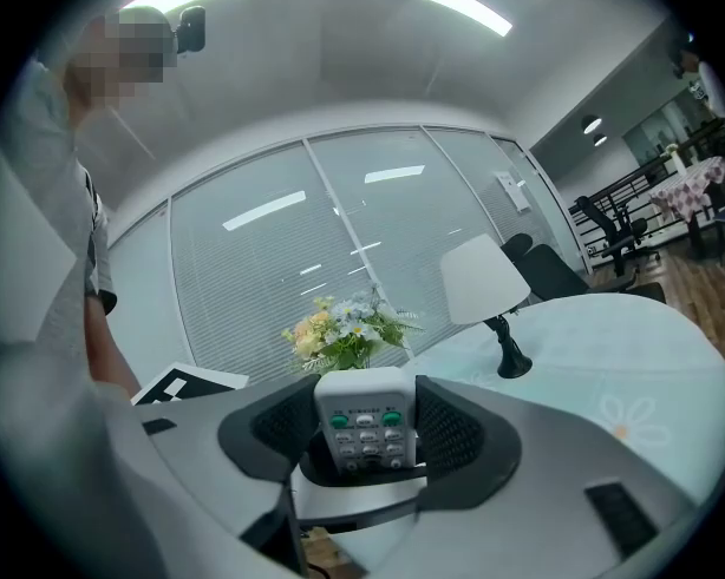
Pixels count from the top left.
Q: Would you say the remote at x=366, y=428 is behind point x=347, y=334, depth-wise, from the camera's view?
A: no
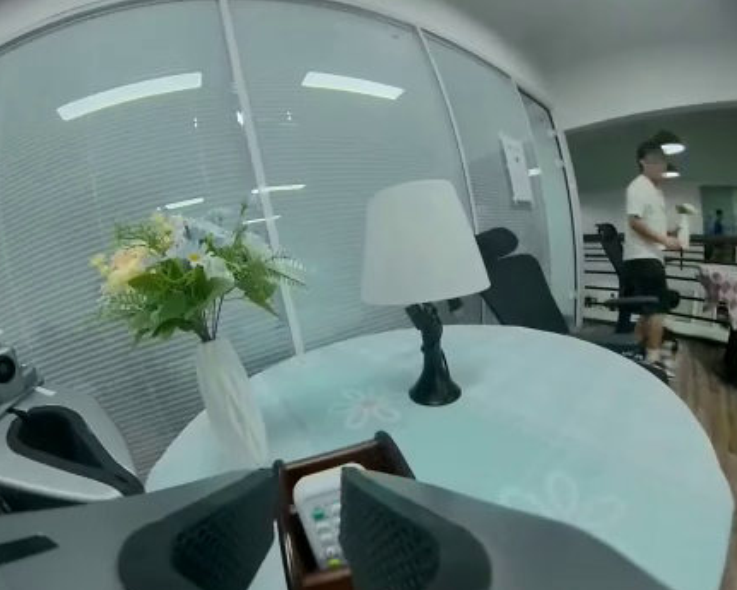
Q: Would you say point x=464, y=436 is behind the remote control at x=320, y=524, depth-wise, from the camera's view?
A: yes
